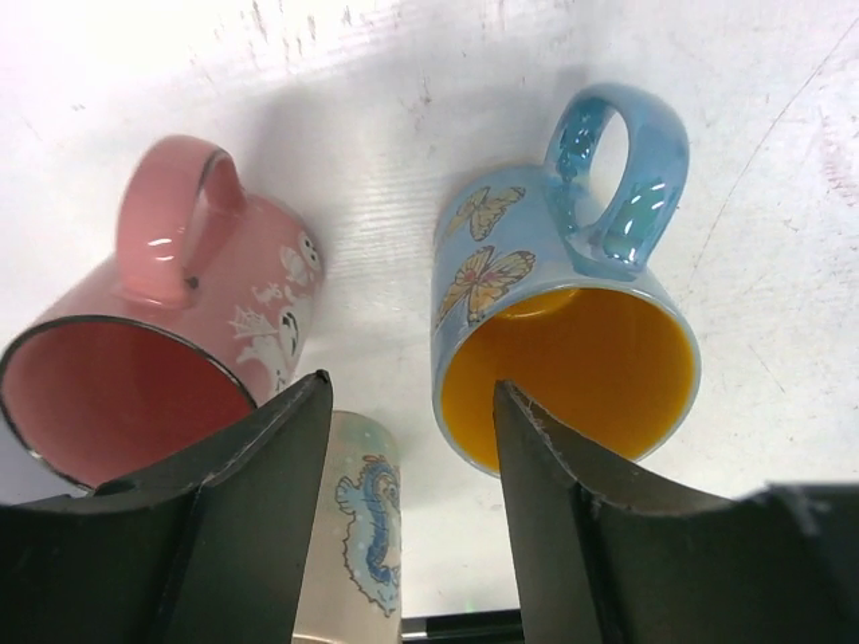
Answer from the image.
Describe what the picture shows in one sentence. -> Two dark gripper fingers are seen above three decorated mugs, one pink, one blue and one beige, lying on a scuffed white surface.
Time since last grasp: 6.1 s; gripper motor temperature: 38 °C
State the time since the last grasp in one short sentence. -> The time since the last grasp is 6.1 s.
What advance is still needed to bring the fingertips level with the beige cup at column 356, row 523? -> 0.8 cm
From the wrist camera view, how far is the blue butterfly mug at column 565, row 361 from the fingertips? -> 11.1 cm
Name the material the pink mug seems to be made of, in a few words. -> Glazed ceramic
